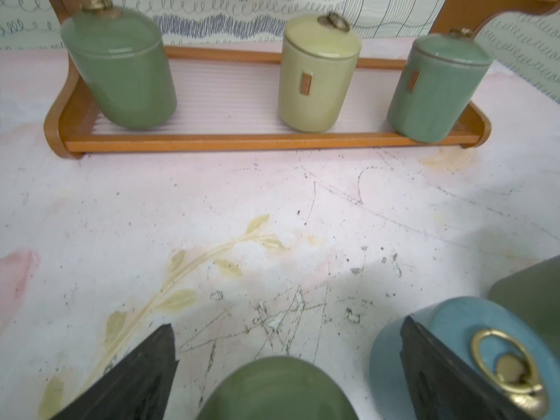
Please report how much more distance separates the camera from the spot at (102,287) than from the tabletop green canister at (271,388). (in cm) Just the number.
8.8
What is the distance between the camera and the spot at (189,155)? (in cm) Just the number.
26.3
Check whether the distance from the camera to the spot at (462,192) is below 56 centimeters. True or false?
True
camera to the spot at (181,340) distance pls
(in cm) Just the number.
17.5
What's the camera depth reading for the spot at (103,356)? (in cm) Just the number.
16.6
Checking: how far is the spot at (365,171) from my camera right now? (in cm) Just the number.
27.9
